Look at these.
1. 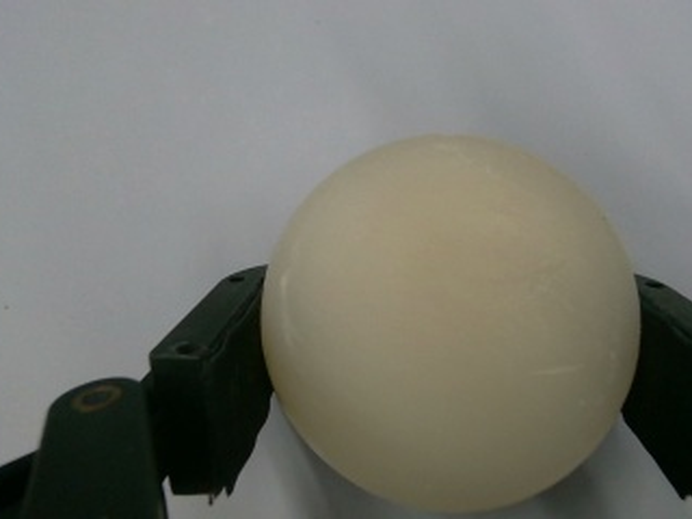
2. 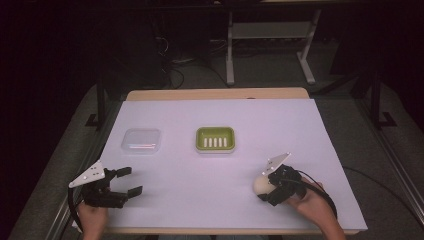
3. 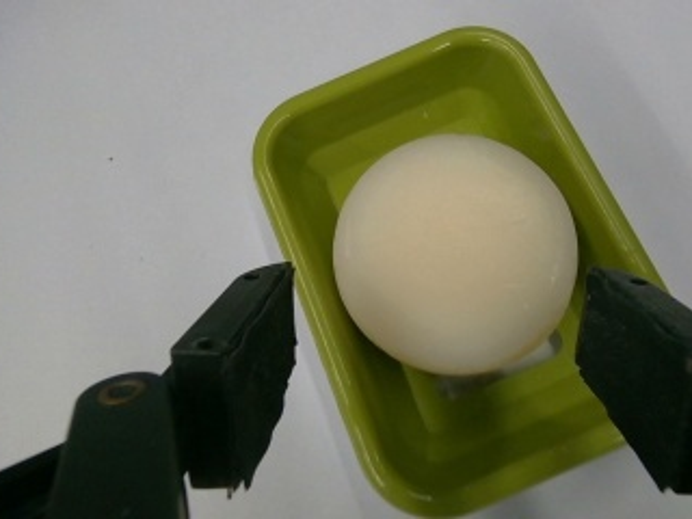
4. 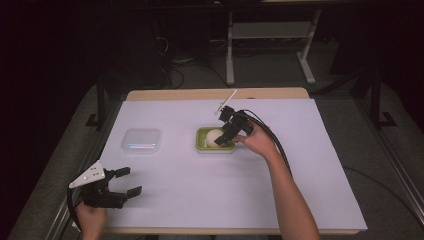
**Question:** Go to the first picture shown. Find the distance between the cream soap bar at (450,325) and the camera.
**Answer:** 0.065 m

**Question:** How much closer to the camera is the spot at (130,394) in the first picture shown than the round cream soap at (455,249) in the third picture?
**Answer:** 0.052 m

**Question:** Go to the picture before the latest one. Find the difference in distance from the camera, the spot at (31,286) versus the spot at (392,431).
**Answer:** 0.063 m

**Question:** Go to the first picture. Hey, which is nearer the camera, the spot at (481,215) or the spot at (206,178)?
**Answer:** the spot at (481,215)

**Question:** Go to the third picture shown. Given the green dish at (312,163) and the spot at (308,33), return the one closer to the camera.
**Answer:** the green dish at (312,163)

